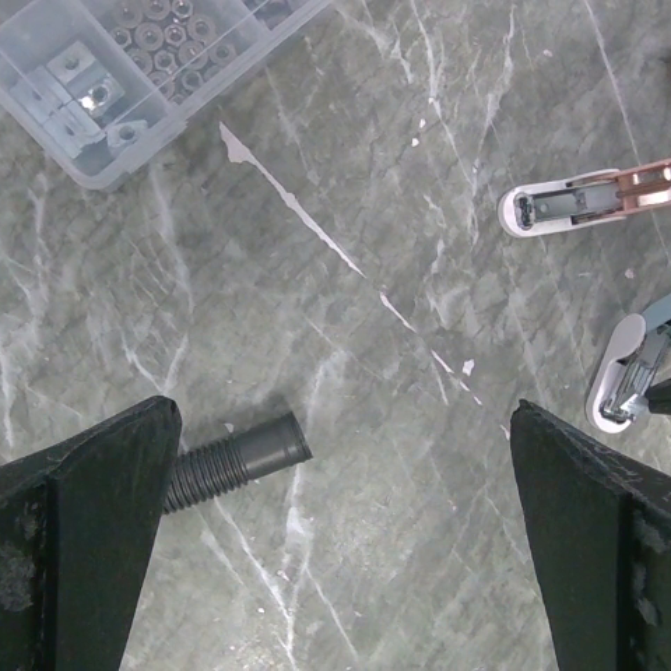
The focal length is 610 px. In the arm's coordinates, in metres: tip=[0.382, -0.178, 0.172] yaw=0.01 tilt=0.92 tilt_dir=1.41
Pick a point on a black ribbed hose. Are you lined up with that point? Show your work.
Black ribbed hose: pixel (262, 450)
Where the gripper would land if lowered vertically: (286, 377)
Gap right in the image ≈ -0.013 m
Gap up in the image ≈ -0.033 m
Image right, in the arm's axes = (cos(yaw), sin(yaw)) = (cos(0.01), sin(0.01)) = (1.000, 0.010)
Image up, in the arm's axes = (-sin(yaw), cos(yaw)) = (-0.010, 1.000)
Move = gap right × image right + gap up × image up = -0.013 × (1.000, 0.010) + (-0.033) × (-0.010, 1.000) = (-0.013, -0.033) m
New position = tip + move = (0.382, -0.178) + (-0.013, -0.033) = (0.369, -0.211) m
Length of the move = √((-0.013)² + (-0.033)²) = 0.035 m
Lined up (within 0.02 m)? 0.035 ≥ 0.02, so no
